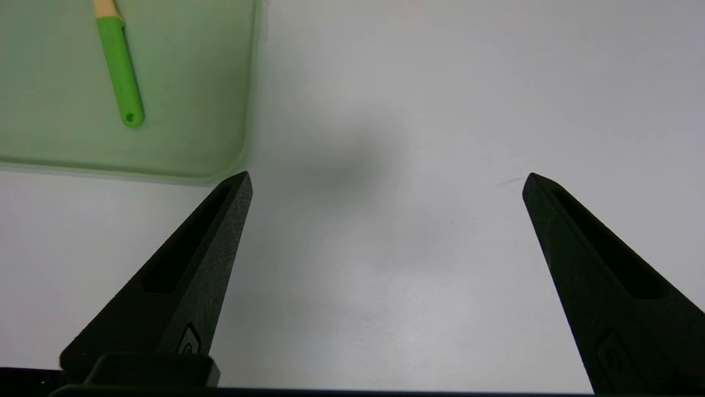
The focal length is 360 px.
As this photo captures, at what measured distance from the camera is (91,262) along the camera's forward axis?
25.8 centimetres

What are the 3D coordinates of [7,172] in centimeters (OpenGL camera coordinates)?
(-25.2, 2.0, -25.7)

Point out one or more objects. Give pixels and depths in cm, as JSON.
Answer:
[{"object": "spoon handle", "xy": [119, 78], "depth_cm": 25.0}]

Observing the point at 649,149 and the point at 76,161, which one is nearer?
the point at 76,161

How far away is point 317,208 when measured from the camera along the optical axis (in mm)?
266

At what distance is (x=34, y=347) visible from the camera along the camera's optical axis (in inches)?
10.07

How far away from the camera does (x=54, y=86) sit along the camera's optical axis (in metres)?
0.26

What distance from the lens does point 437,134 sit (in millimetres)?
271

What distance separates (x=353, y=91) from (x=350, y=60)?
24 millimetres

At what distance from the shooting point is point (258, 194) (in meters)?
0.26

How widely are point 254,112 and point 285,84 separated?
0.03m

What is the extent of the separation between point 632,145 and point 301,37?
270 millimetres

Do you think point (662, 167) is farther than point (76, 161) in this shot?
Yes

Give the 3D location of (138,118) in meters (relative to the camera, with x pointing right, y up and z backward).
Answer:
(-0.155, 0.059, -0.254)

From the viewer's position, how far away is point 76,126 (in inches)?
10.16

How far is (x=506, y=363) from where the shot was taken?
0.888 ft

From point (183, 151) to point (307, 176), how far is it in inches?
3.63
